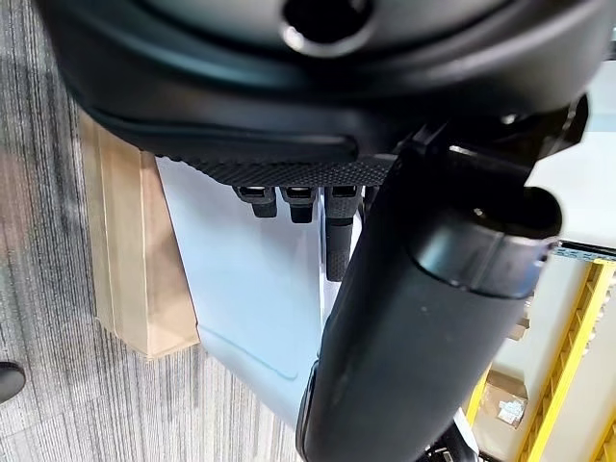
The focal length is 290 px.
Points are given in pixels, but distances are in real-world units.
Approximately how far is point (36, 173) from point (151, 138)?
517 millimetres

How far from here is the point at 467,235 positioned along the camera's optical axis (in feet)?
0.16

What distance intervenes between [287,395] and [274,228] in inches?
6.96

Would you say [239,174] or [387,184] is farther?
[239,174]

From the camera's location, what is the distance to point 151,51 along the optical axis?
1.76 inches

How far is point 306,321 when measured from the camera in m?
0.23

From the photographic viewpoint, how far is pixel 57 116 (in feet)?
1.35

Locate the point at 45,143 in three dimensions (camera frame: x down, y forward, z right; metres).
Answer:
(-0.144, 0.408, -0.394)

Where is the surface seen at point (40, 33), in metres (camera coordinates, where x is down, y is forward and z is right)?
(-0.287, 0.378, -0.382)

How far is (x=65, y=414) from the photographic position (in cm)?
49.6

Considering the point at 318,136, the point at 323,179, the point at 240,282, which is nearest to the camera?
the point at 318,136

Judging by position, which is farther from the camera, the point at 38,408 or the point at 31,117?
the point at 38,408

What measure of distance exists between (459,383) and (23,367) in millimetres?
635

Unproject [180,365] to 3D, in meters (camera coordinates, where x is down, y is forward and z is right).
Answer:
(0.270, 0.656, -0.321)

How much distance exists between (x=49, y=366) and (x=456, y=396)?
0.64m

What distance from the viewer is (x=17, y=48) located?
0.36 metres

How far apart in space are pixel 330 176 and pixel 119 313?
52.6 centimetres

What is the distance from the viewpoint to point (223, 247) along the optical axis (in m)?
0.31

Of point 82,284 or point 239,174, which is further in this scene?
point 82,284

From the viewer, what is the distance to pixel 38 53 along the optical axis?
382 mm

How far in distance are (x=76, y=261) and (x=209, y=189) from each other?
1.098 ft

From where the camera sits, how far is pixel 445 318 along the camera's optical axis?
0.06 meters

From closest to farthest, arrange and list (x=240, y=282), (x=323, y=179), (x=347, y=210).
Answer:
(x=323, y=179)
(x=347, y=210)
(x=240, y=282)
